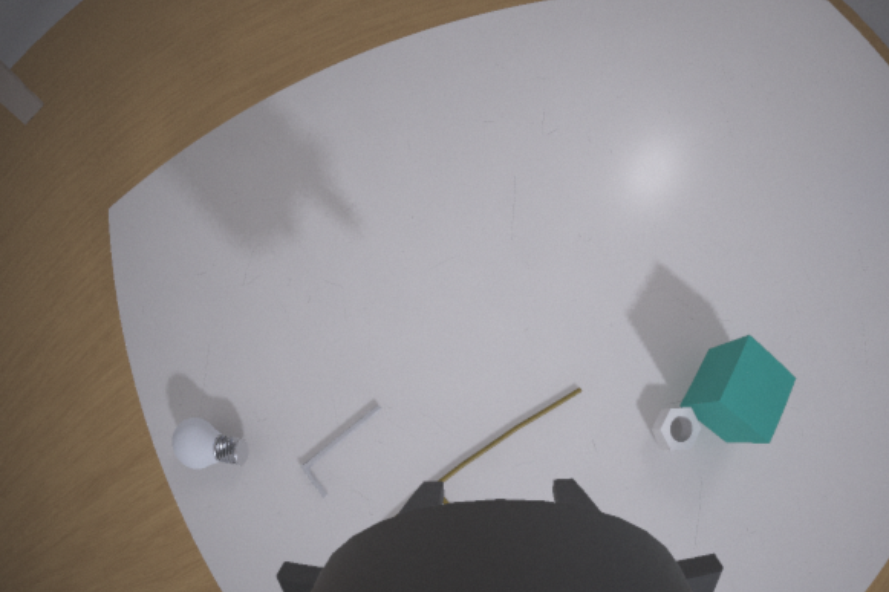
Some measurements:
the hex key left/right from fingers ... Left by 10 centimetres.
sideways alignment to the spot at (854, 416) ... Right by 31 centimetres.
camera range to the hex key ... 22 centimetres.
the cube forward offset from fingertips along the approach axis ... 8 centimetres.
